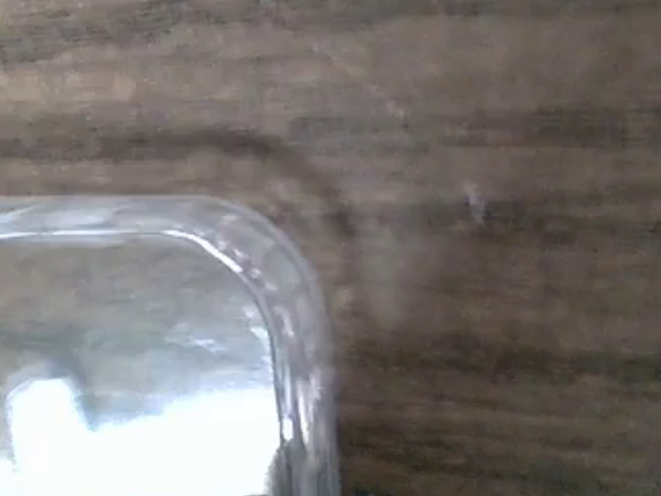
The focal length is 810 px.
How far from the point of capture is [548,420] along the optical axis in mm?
85

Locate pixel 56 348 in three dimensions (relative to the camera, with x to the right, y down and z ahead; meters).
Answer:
(-0.036, 0.013, 0.103)

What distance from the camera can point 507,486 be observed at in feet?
0.292

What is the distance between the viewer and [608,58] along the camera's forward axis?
7.3 cm

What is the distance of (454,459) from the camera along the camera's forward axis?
0.090 m

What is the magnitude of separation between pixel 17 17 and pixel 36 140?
0.047 ft

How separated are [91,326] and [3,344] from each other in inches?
0.60

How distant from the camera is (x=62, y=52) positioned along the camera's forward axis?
9.1 cm

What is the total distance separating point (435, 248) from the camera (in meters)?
0.084

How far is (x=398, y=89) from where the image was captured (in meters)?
0.080

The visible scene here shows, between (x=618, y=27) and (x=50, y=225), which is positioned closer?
(x=618, y=27)

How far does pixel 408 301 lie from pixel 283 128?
2.3 cm

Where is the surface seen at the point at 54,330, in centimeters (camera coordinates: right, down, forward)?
(-3.6, 1.1, 10.2)

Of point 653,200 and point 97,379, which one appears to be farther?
point 97,379

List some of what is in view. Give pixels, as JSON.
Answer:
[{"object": "clear phone case", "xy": [21, 381]}]

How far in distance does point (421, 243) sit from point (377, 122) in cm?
1.3

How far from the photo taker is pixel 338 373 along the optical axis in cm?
9.1
